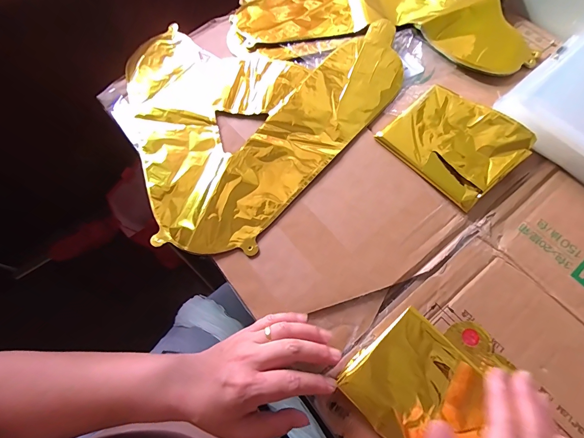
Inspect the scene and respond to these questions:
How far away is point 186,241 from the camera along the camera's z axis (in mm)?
359

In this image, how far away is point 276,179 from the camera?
38.8 centimetres

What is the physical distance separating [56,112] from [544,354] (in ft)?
3.521

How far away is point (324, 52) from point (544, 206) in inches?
13.73

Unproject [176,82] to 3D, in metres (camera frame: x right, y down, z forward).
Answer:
(-0.163, -0.192, 0.455)

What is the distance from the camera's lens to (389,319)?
0.325m

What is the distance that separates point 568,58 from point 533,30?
0.338 feet

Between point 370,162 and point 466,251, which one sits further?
point 370,162

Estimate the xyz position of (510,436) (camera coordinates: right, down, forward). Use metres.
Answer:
(0.154, 0.153, 0.227)

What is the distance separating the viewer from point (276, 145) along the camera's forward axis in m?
0.407

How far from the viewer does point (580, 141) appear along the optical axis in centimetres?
37.8

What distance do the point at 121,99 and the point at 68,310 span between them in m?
1.020

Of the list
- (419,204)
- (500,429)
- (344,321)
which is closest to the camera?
(500,429)

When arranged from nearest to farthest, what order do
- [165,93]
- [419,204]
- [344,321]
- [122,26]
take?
[344,321]
[419,204]
[165,93]
[122,26]

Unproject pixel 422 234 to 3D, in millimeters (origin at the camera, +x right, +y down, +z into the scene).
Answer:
(144, 17, 359)

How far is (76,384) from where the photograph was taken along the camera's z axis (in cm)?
27.4

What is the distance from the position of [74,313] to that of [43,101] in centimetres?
76.7

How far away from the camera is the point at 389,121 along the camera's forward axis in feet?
1.371

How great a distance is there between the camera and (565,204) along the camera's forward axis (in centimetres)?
36.6

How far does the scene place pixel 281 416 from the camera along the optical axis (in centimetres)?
27.6

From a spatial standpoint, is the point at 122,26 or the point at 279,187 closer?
the point at 279,187

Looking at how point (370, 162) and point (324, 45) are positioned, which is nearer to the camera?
point (370, 162)

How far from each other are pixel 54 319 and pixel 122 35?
98.1cm
